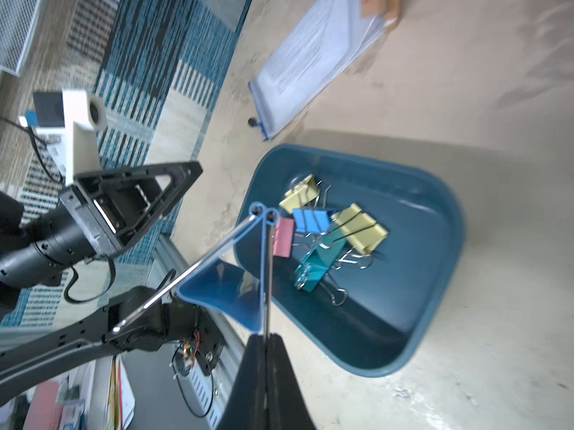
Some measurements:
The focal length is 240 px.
For this image, determine the depth of the surface at (437, 50).
[A] 53 cm
[B] 15 cm
[C] 100 cm
[D] 28 cm
[D] 28 cm
I want to know how far the surface at (4, 274) is from the camera.
[A] 7 cm
[B] 20 cm
[C] 12 cm
[B] 20 cm
How much farther than the surface at (497, 362) is the surface at (226, 397) from the camera?
[A] 8 cm
[B] 17 cm
[B] 17 cm
The surface at (86, 376) closer than the surface at (177, 393)?
[A] Yes
[B] No
[B] No
Tell me the distance from the viewpoint to the surface at (186, 239).
[A] 57 cm
[B] 27 cm
[A] 57 cm
